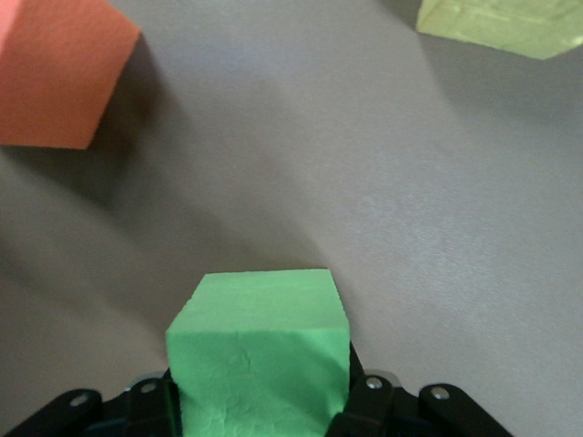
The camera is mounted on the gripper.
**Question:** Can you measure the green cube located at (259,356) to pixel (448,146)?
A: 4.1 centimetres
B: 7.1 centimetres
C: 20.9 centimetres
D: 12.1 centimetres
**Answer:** D

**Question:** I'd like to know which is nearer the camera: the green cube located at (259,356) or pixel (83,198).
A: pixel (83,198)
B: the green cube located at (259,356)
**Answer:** B

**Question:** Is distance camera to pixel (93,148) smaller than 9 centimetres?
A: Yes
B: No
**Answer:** B

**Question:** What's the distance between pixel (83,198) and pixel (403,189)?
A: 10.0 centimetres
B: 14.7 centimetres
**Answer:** B

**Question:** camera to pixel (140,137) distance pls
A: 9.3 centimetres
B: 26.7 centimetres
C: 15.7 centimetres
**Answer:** C

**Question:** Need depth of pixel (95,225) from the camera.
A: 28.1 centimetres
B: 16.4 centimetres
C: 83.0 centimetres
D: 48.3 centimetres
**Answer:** B

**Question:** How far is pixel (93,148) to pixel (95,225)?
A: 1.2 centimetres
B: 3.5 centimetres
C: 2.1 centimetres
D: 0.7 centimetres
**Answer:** B

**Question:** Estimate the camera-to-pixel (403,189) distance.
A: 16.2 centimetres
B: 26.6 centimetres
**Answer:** A

